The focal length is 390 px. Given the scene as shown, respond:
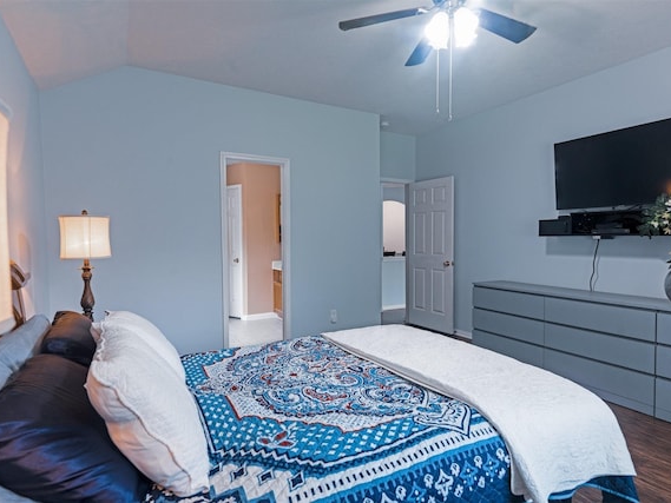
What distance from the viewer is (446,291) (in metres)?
4.99

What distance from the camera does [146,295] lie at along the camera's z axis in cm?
354

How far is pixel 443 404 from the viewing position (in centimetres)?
149

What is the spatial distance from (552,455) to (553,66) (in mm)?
3228

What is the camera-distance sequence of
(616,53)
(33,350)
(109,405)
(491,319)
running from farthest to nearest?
(491,319)
(616,53)
(33,350)
(109,405)

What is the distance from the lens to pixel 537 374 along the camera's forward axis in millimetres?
1745

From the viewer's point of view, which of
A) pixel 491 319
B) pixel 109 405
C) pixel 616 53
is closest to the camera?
pixel 109 405

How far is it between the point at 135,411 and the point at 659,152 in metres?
3.75

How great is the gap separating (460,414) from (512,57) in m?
2.95

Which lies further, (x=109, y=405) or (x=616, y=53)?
(x=616, y=53)

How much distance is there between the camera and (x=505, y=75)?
3.50 m

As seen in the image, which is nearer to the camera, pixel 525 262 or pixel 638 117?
pixel 638 117

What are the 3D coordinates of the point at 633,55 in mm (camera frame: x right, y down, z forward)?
(2428, -1594, 3111)

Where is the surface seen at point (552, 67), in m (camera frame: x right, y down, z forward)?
(1.88, -1.60, 3.33)

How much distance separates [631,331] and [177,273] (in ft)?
12.3

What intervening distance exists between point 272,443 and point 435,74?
3328mm

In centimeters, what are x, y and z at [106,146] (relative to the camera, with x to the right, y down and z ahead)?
(-195, -90, 339)

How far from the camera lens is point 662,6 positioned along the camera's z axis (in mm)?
2436

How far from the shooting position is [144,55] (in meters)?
3.21

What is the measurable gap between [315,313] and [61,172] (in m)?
2.66

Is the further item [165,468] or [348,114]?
[348,114]

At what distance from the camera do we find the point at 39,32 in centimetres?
233

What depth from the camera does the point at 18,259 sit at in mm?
2203
